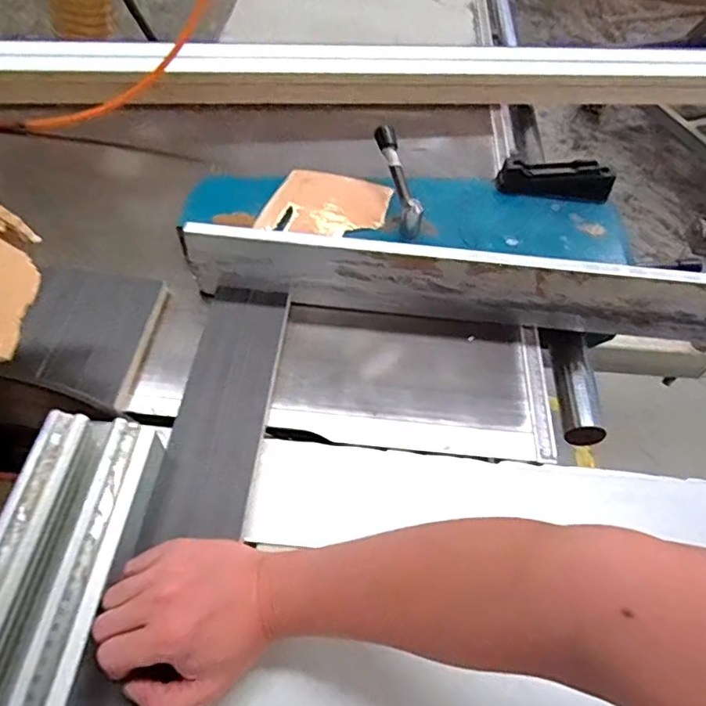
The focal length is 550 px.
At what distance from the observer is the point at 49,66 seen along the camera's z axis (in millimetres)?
842

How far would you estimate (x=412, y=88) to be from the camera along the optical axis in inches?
35.19

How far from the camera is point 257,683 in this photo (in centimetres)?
41.4

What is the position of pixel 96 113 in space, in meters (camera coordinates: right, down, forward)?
(-0.384, -0.358, 0.829)

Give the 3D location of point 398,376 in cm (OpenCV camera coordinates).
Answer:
(4.7, 2.4, 57.9)

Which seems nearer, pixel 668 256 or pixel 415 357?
pixel 415 357

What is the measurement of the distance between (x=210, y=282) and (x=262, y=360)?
0.405ft

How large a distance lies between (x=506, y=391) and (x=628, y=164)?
221.5 cm

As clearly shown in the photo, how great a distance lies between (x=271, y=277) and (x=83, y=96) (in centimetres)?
49.5

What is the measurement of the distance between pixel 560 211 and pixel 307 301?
0.333 m

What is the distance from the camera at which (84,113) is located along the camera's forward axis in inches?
32.54

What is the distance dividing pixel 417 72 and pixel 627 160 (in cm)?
187.5

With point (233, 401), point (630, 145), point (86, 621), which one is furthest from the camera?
point (630, 145)

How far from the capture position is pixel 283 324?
23.73 inches

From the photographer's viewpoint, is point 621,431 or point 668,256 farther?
point 668,256

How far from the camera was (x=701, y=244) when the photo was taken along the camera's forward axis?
81.5cm

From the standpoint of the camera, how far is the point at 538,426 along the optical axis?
21.97 inches

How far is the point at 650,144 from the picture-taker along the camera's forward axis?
7.913 ft

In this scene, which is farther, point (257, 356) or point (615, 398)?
point (615, 398)

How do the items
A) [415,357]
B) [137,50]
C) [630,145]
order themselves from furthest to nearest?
[630,145], [137,50], [415,357]

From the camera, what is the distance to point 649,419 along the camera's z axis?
1.510 meters

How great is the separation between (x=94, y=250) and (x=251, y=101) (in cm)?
36.4

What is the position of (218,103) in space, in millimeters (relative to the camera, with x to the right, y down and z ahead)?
(-209, -388, 860)
